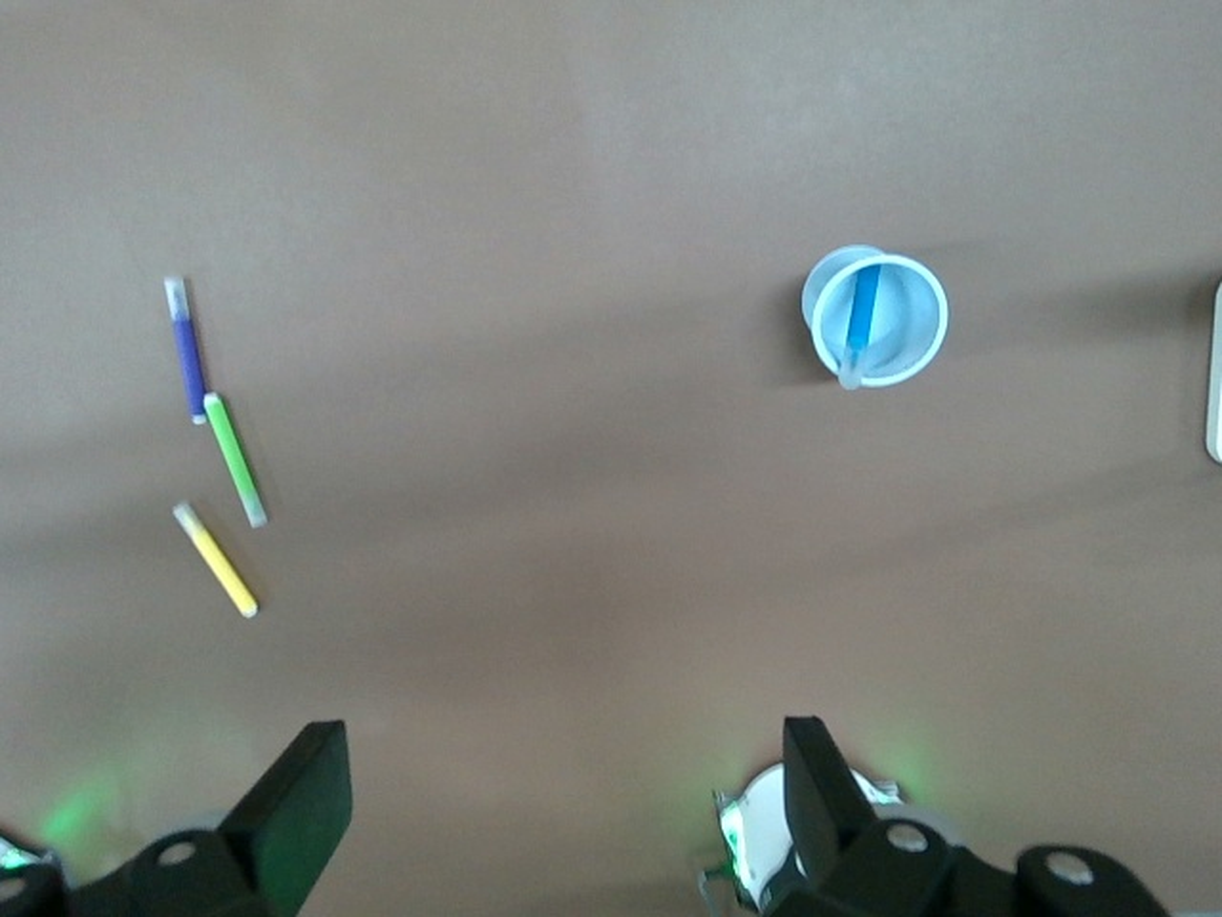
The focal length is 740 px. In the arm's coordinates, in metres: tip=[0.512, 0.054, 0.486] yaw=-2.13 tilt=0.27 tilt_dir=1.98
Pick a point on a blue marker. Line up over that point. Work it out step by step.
Blue marker: at (854, 344)
Going straight down, the gripper lands at: (685, 340)
Gap right in the picture ≈ 0.123 m
Gap up in the picture ≈ 0.015 m
Picture right, in the arm's axes = (cos(yaw), sin(yaw)) = (cos(-2.13), sin(-2.13)) = (-0.531, -0.848)
Picture up, in the arm's axes = (-sin(yaw), cos(yaw)) = (0.848, -0.531)
Move = gap right * picture right + gap up * picture up = 0.123 * (-0.531, -0.848) + 0.015 * (0.848, -0.531) = (-0.053, -0.112) m
Target = tip + move = (0.512, 0.054) + (-0.053, -0.112) = (0.459, -0.058) m
Length of the move = sqrt((-0.053)^2 + (-0.112)^2) = 0.124 m
Lined up before moving (within 0.02 m)? 0.124 >= 0.02, so no
